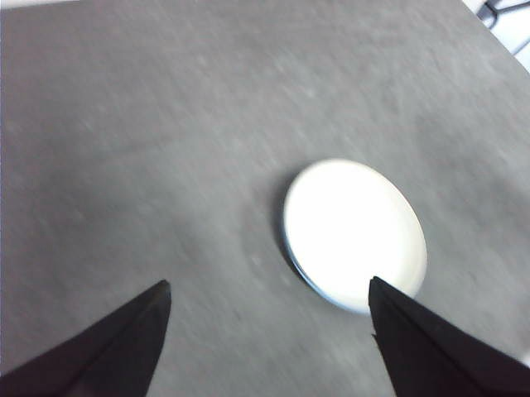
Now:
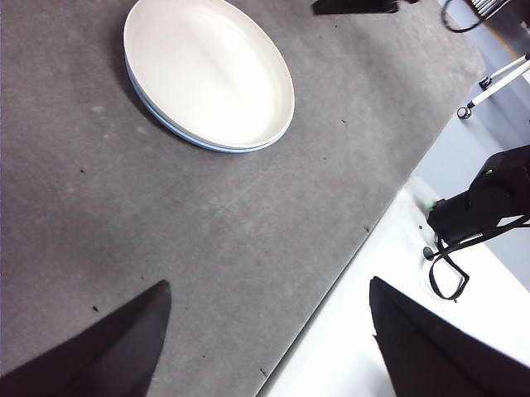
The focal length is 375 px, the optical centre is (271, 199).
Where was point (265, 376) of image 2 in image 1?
out of view
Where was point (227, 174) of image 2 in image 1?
[352, 328]
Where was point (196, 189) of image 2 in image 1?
[324, 341]
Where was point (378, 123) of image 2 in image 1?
[511, 280]
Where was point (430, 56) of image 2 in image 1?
out of view
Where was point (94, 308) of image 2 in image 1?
out of view
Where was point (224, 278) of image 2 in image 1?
out of view
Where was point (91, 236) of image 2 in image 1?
[237, 377]
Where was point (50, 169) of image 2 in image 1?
[216, 313]
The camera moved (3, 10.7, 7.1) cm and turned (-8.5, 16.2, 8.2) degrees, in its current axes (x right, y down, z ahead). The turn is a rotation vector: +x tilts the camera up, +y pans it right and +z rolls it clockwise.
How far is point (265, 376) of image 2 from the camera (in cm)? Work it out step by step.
Same point in image 1: out of view, so can't triangulate
Depth ≈ 35.1 cm
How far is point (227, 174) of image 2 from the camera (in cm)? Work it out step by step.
Same point in image 1: (352, 328)
Lens distortion: small
Without the rotation = (352, 328) rotated by (8.5, -16.2, -8.2) degrees = (256, 261)
Shift in y = 261 - 174 = 87 px
Pixels from centre = 261 - 199 = 62 px
Depth = (focal length * move down - pixels from centre * move ahead) / shift = (375 * 10.7 - 62 * 7.1) / 87 = (4012.5 - 440.2) / 87 = 3572.3 / 87 = 41.1 cm
